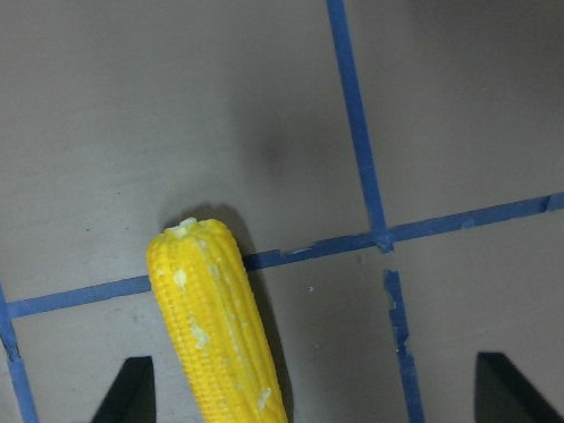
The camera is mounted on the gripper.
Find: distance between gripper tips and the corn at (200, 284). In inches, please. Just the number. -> 4.8
